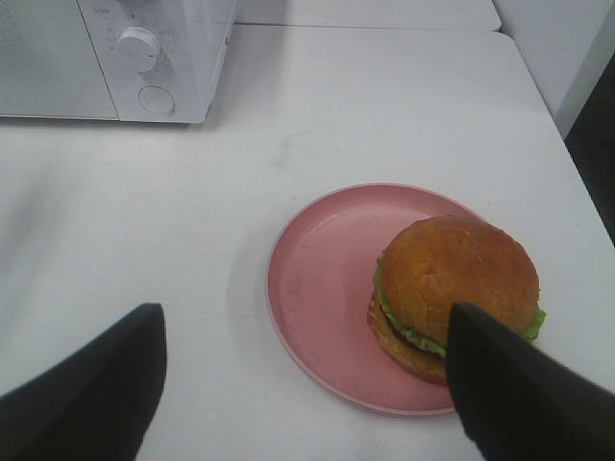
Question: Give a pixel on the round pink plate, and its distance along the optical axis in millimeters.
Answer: (317,279), 408 mm

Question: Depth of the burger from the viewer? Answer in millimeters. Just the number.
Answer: 299

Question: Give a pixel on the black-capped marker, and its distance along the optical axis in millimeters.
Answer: no black-capped marker visible

